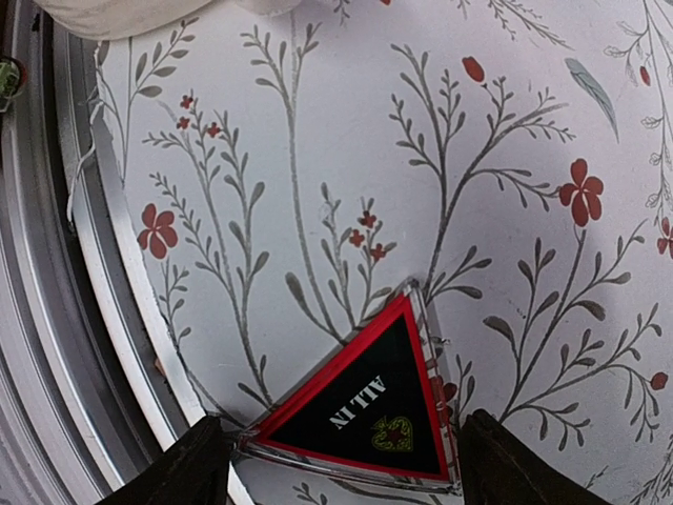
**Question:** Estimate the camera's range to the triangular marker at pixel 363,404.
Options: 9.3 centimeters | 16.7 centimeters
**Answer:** 9.3 centimeters

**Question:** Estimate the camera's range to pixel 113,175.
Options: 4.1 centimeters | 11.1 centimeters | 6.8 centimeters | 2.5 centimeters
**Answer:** 11.1 centimeters

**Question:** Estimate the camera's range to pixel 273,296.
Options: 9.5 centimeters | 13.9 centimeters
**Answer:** 9.5 centimeters

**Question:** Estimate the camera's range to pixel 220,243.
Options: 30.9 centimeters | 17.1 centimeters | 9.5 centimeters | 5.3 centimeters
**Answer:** 9.5 centimeters

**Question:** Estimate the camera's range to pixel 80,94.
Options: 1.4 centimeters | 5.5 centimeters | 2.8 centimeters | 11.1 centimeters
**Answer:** 11.1 centimeters

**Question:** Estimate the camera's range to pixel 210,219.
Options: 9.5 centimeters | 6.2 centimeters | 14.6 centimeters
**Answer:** 9.5 centimeters

